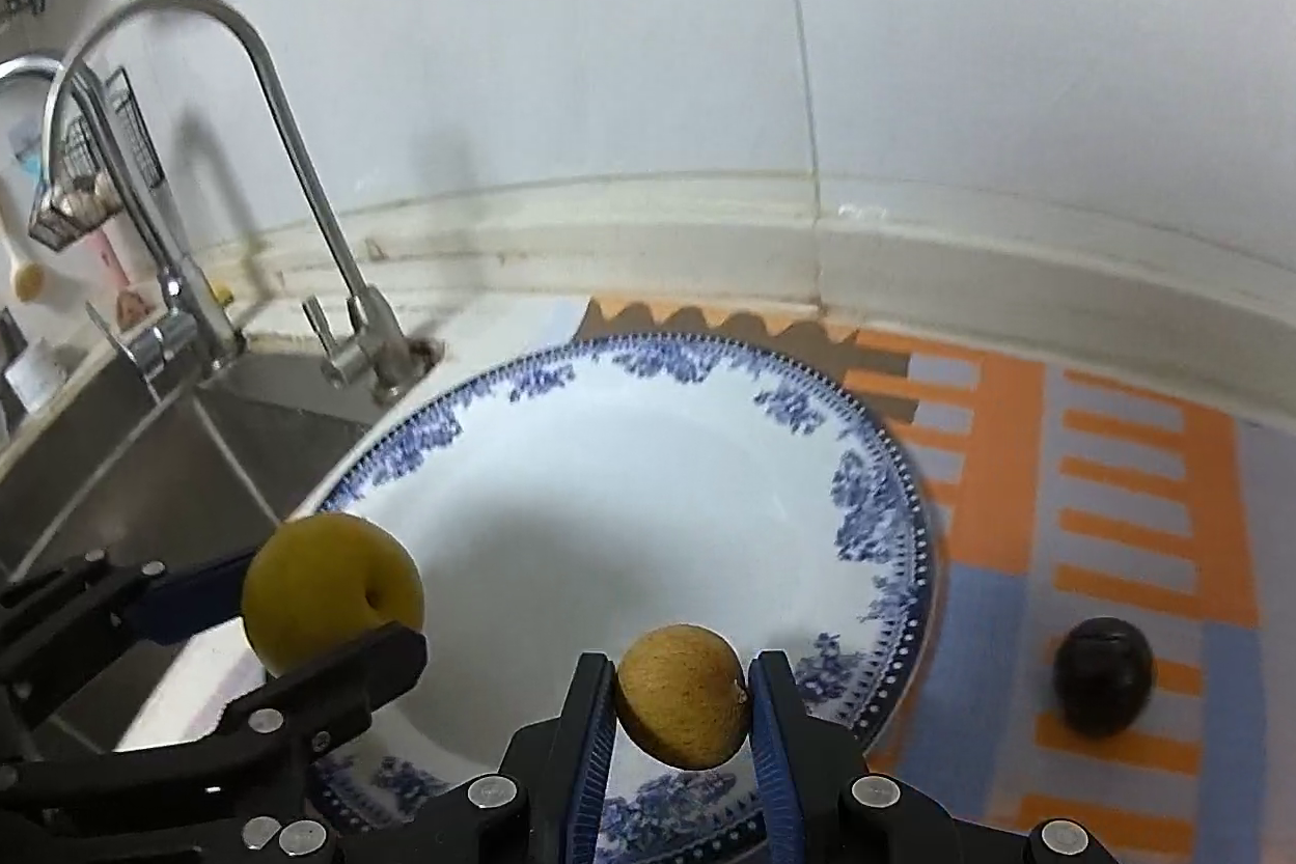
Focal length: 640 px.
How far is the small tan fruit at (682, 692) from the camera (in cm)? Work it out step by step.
True size ≈ 2.7 cm
Edges: (682, 623), (682, 771)
Size in pixels = 771 - 623 = 148 px
Distance from the camera = focal length × true size / size in pixels = 640 × 2.7 / 148 = 11.7 cm
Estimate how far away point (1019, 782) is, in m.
0.130
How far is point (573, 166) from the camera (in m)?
0.301
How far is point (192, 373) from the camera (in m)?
0.444
